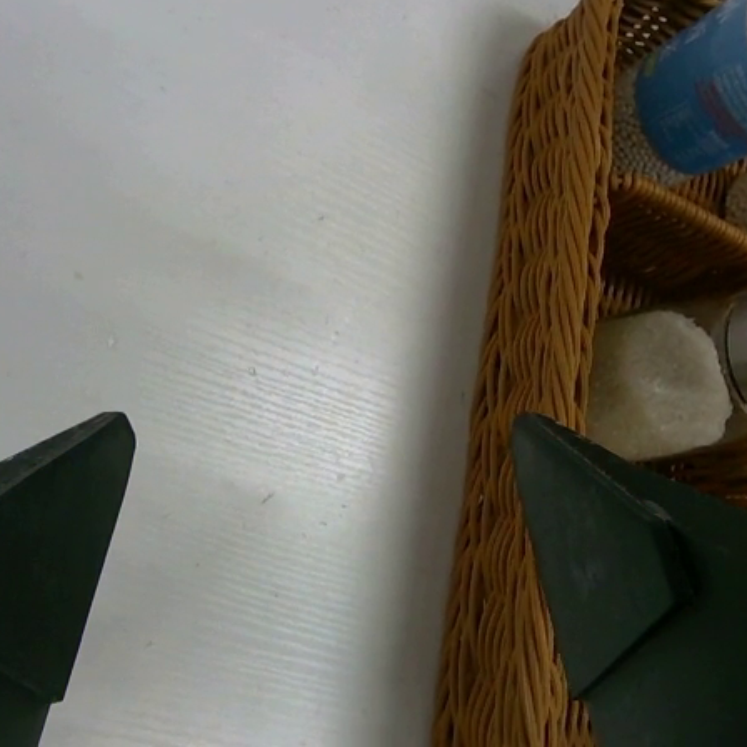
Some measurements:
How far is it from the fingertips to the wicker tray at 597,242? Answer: 5.5 inches
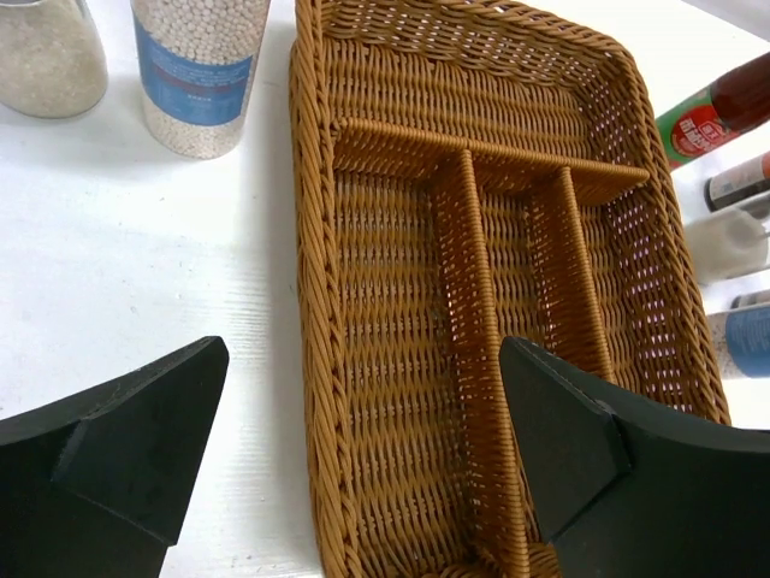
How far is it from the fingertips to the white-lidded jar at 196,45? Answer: 6.2 inches
